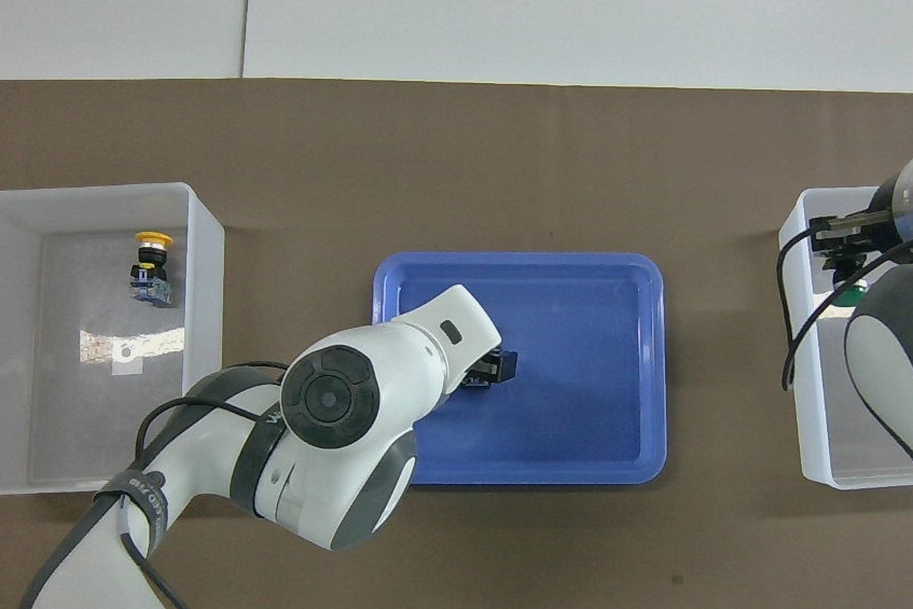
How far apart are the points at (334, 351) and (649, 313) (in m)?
0.45
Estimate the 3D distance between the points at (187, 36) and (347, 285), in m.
0.39
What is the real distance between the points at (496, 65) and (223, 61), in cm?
34.5
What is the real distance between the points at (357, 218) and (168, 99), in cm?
28.9
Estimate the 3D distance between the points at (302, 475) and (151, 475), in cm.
9.9
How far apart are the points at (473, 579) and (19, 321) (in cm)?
61.6
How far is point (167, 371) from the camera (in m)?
0.86
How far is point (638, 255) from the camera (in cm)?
88.5
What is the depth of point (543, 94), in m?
0.93
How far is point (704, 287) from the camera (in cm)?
89.4
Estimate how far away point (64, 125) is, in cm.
92.6
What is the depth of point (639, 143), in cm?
92.4
